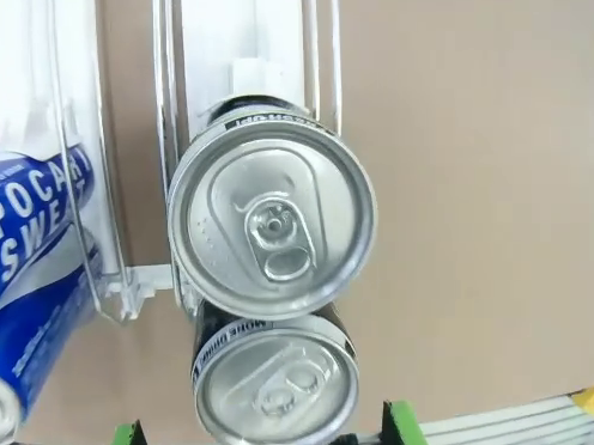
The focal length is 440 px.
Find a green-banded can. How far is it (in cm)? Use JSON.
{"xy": [272, 211], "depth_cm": 11.0}
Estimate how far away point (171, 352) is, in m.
0.30
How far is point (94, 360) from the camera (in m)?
0.30
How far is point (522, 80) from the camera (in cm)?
22.2
